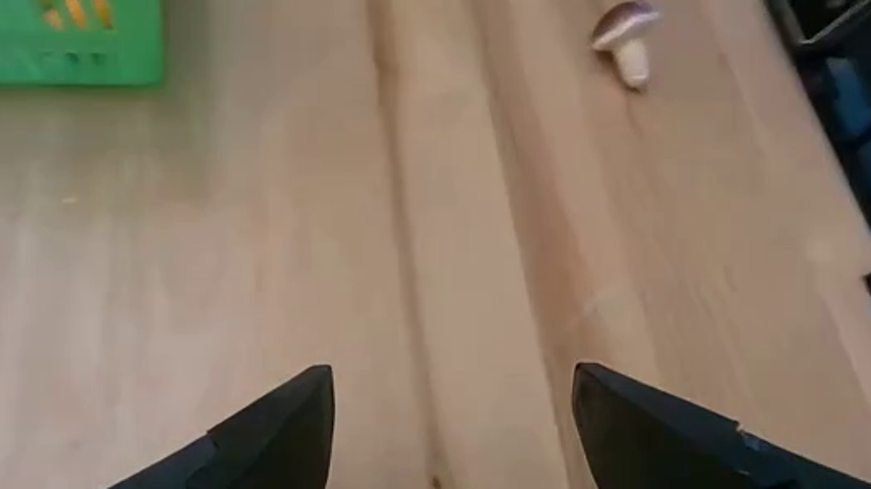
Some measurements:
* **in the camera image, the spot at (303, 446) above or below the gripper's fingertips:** below
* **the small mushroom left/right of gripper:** right
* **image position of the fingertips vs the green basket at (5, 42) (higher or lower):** lower
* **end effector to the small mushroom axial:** 16.6 cm
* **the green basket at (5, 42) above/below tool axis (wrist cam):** 7.4 cm up
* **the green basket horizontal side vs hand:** left
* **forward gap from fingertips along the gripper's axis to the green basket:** 7.7 cm
